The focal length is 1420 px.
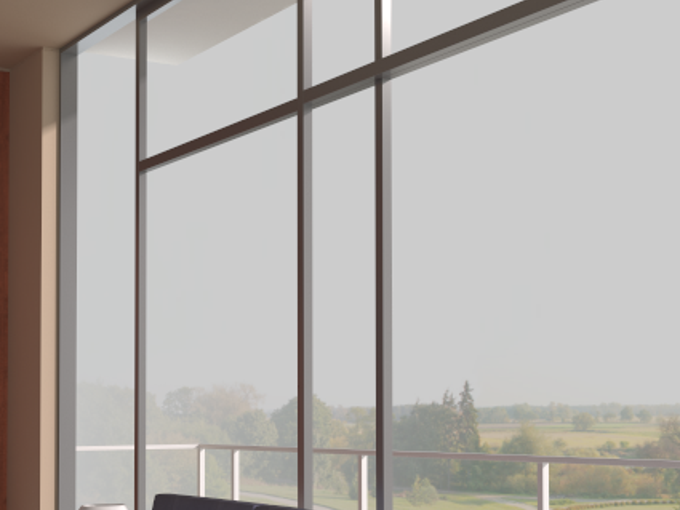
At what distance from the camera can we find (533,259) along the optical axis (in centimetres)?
2396

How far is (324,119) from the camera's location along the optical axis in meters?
24.9

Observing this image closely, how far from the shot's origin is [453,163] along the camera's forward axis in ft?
80.0

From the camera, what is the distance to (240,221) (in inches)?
983

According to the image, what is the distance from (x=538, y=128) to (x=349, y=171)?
3.33 metres

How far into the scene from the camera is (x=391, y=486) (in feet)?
15.4

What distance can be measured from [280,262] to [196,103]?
10.4ft

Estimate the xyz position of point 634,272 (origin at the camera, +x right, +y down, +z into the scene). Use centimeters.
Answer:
(496, 28, 2362)

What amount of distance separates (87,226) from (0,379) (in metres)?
17.7

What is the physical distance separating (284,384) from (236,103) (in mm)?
4965

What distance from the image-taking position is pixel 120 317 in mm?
25178

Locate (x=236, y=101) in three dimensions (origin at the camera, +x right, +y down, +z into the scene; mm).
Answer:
(-1772, -2645, 25222)

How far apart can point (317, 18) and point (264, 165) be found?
2.71 m

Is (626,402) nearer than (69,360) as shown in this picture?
No

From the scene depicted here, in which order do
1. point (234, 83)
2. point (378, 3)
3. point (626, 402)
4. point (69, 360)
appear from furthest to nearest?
point (234, 83), point (626, 402), point (69, 360), point (378, 3)

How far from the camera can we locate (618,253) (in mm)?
23696

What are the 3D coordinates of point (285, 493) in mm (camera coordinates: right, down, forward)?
(-930, 4082, 24298)

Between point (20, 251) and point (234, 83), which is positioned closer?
point (20, 251)

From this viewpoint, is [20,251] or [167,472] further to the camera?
[167,472]

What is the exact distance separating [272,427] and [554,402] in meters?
4.85

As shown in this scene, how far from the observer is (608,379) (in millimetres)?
23496

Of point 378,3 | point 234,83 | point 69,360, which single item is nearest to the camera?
point 378,3

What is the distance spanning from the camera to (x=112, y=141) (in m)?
25.5
